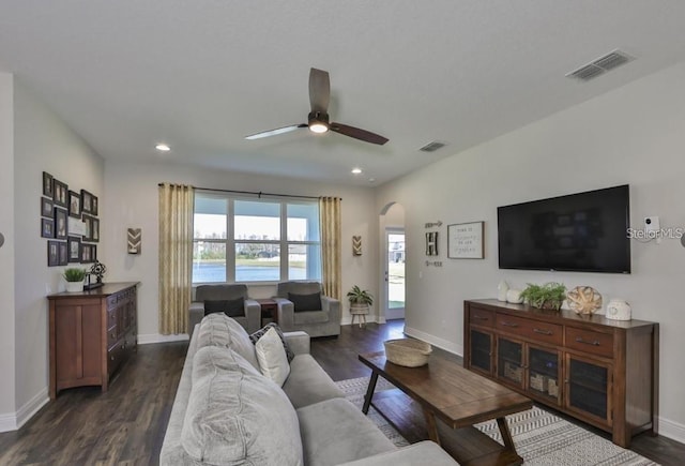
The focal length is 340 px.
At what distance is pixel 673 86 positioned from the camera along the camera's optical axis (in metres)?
2.67

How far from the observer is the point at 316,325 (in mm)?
5578

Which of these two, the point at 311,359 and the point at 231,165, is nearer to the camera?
the point at 311,359

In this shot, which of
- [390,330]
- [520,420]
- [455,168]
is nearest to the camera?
[520,420]

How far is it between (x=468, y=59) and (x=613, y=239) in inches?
78.2

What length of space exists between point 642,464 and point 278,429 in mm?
2659

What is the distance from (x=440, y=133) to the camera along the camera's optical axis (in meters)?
4.10

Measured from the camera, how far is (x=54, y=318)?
333 cm

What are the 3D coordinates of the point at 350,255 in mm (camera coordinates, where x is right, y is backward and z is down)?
(162, -6938, 454)

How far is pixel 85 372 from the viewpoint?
11.4ft

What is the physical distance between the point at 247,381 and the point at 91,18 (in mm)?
2361

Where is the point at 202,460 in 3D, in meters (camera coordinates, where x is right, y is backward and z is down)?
(-0.39, -0.96, 0.63)

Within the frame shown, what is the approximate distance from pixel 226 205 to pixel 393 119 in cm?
362

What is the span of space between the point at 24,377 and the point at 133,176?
3361mm

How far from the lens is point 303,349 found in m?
3.19

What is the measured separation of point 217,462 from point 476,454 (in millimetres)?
2003

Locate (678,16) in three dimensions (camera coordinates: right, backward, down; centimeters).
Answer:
(205, -210, -132)

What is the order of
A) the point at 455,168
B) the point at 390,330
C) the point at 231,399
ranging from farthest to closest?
1. the point at 390,330
2. the point at 455,168
3. the point at 231,399

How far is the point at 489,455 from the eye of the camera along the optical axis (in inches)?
89.7

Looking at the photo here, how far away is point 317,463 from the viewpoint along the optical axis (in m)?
1.49

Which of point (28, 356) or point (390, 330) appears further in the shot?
point (390, 330)

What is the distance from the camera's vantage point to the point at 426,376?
2566mm

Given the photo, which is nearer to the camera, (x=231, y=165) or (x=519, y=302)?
(x=519, y=302)
